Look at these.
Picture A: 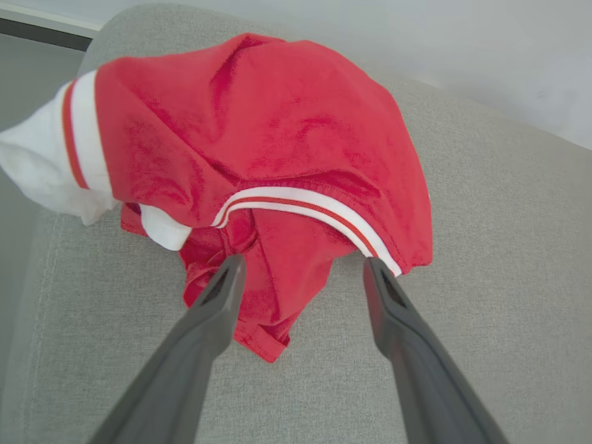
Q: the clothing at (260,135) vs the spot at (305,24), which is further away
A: the spot at (305,24)
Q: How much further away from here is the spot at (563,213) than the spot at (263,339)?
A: 15.7 cm
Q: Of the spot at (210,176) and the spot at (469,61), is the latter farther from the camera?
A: yep
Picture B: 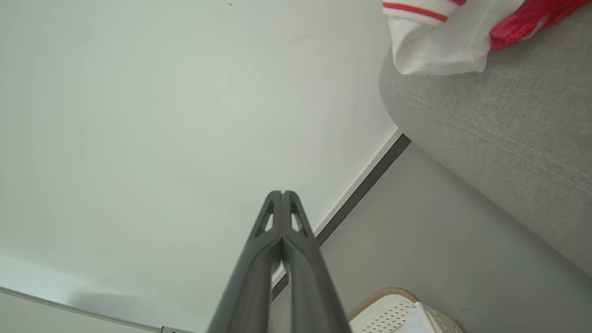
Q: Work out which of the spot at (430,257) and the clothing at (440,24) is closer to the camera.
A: the clothing at (440,24)
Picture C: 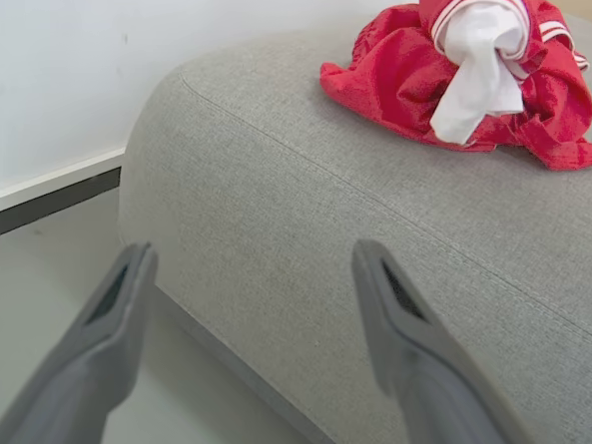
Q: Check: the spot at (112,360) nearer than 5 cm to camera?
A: nope
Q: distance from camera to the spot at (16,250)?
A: 63.6 cm
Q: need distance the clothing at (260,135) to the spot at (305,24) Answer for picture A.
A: 48.4 cm
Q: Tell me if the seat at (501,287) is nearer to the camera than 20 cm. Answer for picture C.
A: nope
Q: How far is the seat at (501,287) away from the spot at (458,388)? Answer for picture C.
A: 29.8 cm
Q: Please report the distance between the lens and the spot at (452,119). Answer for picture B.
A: 26.1 cm
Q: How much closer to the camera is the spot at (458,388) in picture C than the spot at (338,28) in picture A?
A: 45.6 cm
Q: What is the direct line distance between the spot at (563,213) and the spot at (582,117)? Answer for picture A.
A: 41.8 cm
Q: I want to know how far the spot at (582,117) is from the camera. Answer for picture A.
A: 60.4 cm
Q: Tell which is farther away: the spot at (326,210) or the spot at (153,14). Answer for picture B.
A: the spot at (326,210)
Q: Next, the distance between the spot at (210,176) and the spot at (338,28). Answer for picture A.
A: 51.0 cm
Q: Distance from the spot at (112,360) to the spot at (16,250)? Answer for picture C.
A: 66.1 cm
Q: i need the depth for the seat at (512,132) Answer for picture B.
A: 19.8 cm
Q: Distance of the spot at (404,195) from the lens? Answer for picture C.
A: 37.8 cm
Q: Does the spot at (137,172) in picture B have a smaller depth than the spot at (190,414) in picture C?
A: nope
